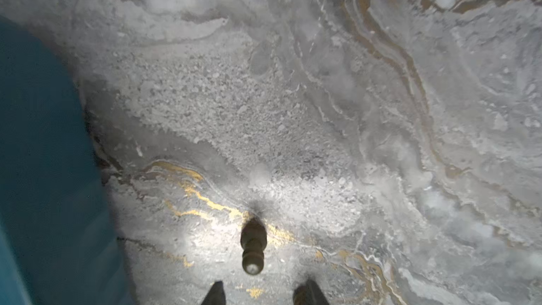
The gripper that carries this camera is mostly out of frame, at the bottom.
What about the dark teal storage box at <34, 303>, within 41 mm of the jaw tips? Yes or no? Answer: No.
